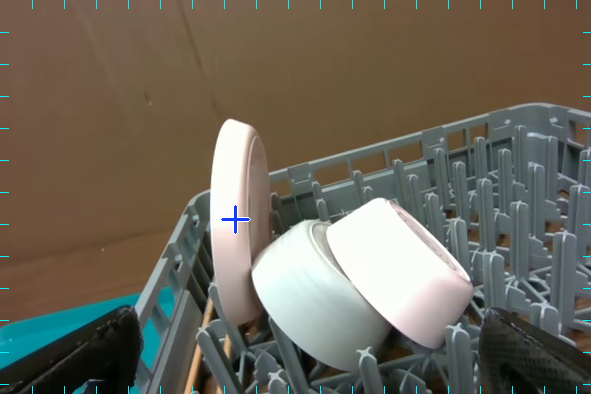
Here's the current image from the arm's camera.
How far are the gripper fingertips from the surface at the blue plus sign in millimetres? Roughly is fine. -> 155 millimeters
